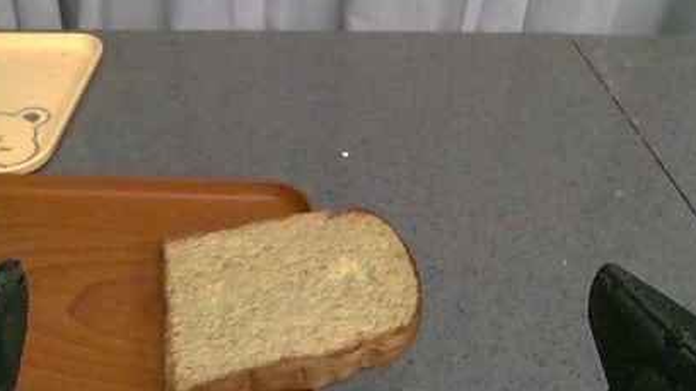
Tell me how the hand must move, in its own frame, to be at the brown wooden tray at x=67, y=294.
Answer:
12.4 cm left, 22.9 cm down, 23.6 cm forward
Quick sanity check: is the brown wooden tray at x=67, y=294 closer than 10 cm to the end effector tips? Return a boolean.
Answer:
False
